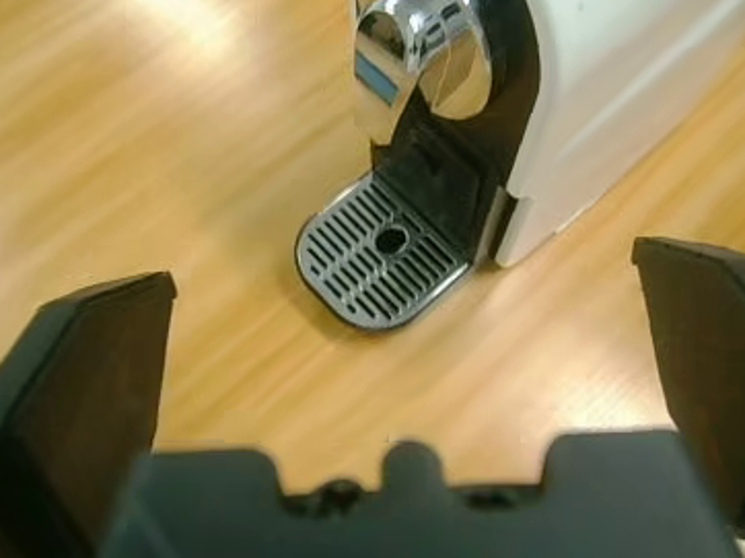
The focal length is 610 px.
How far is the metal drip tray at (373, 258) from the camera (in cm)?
35.4
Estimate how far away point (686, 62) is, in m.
0.282
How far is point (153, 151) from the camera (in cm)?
38.9
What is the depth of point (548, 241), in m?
0.376
